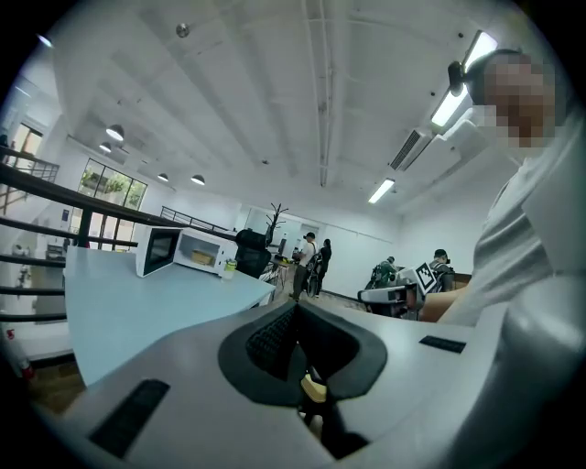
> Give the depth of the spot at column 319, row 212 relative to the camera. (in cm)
445.5 centimeters
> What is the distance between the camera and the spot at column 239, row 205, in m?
4.883 meters
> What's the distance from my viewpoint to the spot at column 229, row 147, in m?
3.889 meters
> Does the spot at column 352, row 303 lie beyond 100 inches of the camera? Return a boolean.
true
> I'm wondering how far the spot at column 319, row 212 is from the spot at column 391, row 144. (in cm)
281.2 centimeters
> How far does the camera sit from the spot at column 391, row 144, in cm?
207.6 centimeters
